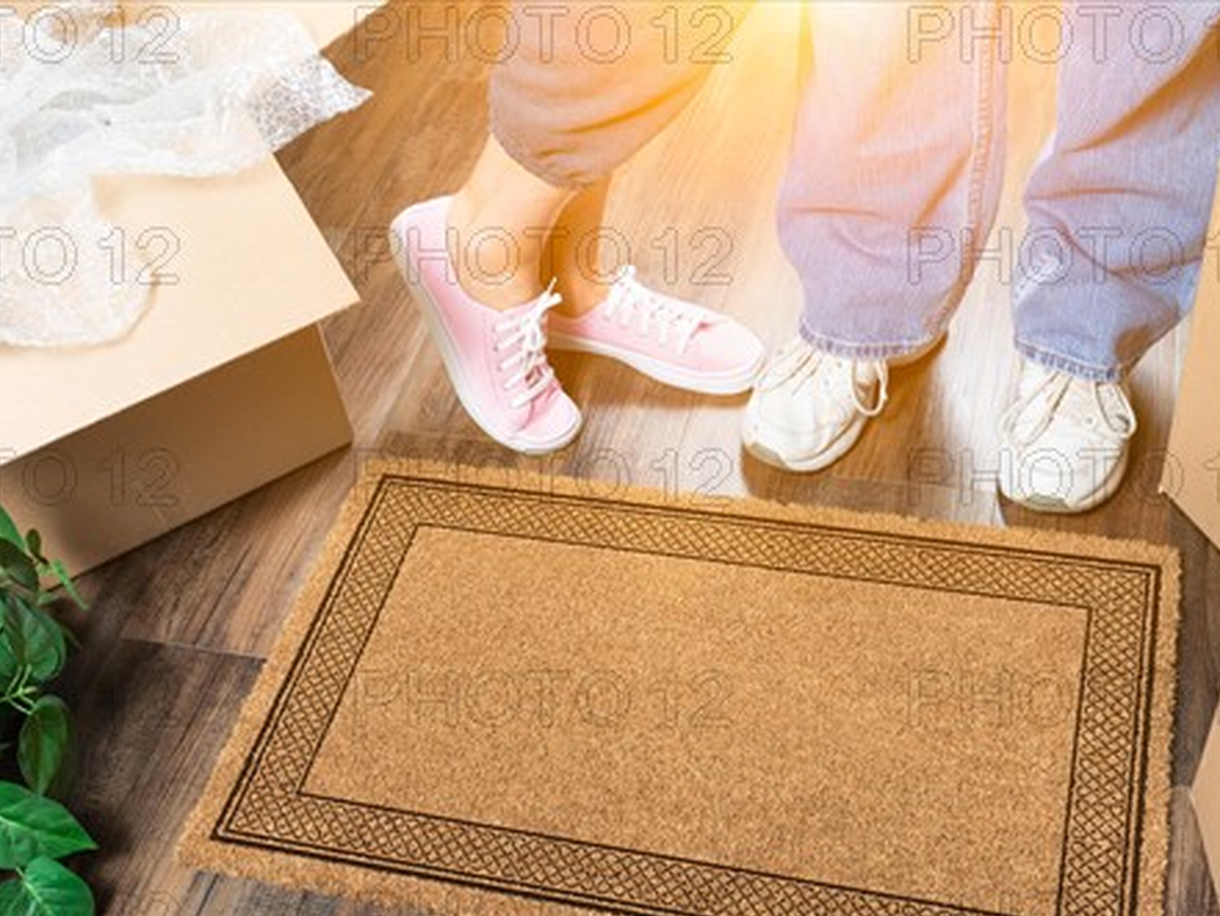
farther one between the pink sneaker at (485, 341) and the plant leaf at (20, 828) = the pink sneaker
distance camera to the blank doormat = 6 ft
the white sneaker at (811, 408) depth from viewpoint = 7 ft
